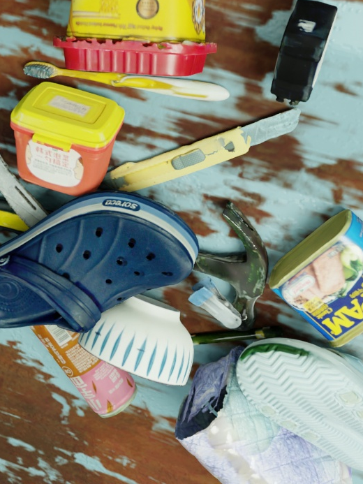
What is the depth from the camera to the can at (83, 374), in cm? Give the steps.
Edges: (50, 325), (118, 413)
Actual size across the view: about 12.3 cm
Apparent size = sqrt((118 - 50)^2 + (413 - 325)^2) = 111 px
Focal length: about 640 px
Distance = focal length * actual size / apparent size = 640 * 12.3 / 111 = 70.9 cm
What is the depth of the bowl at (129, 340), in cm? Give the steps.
Edges: (81, 333), (188, 378)
Actual size across the view: about 11.6 cm
Apparent size = sqrt((188 - 81)^2 + (378 - 333)^2) = 116 px
Distance = focal length * actual size / apparent size = 640 * 11.6 / 116 = 64.0 cm
